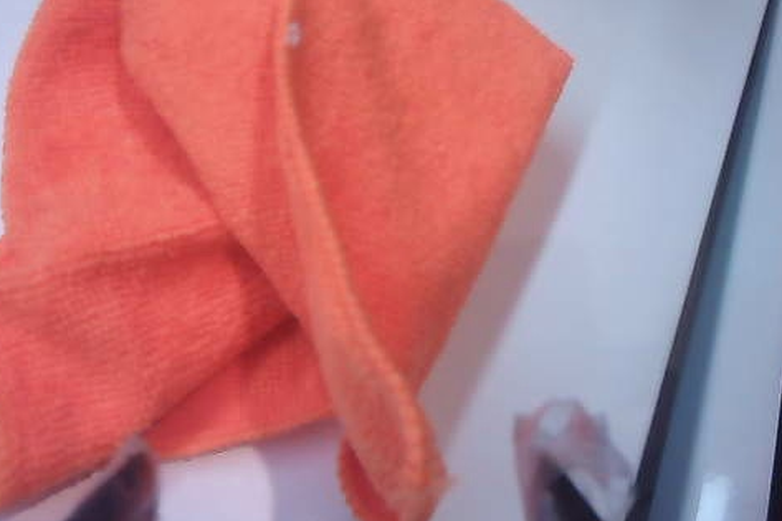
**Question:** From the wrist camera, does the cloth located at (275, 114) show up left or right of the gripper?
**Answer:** Should be left.

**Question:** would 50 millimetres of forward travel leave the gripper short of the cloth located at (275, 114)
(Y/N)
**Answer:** Y.

